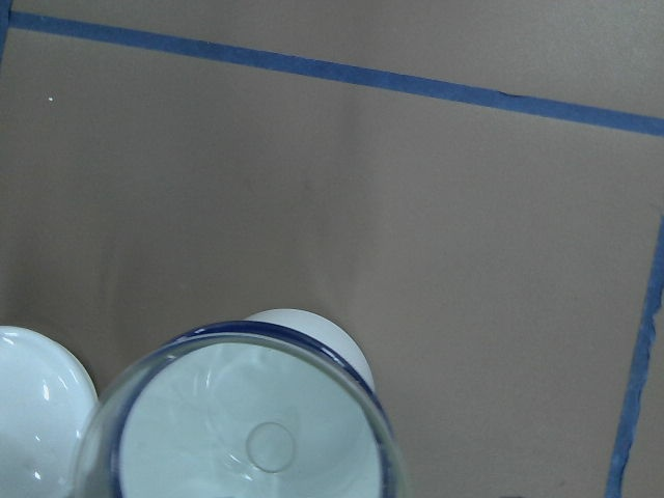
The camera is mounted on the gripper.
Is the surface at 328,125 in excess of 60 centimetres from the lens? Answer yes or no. no
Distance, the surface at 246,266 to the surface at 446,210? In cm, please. 11.9
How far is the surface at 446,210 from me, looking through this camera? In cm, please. 27.1
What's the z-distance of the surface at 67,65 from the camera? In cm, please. 28.7
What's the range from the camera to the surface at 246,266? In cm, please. 28.0
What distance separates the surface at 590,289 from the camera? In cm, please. 26.6
